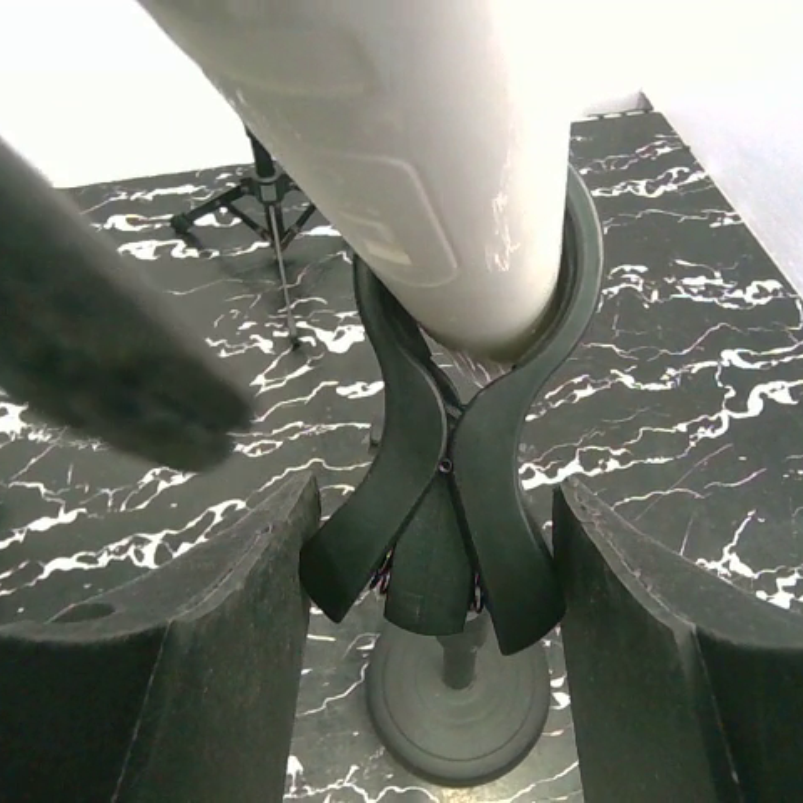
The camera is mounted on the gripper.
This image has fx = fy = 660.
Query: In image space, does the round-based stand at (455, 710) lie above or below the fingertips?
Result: The round-based stand at (455, 710) appears below the fingertips in the picture.
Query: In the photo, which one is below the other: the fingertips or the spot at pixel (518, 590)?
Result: The spot at pixel (518, 590) appears below the fingertips in the photo.
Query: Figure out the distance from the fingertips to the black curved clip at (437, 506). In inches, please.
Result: 0.9 in, roughly.
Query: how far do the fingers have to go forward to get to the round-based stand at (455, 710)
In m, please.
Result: Around 0.034 m to go.
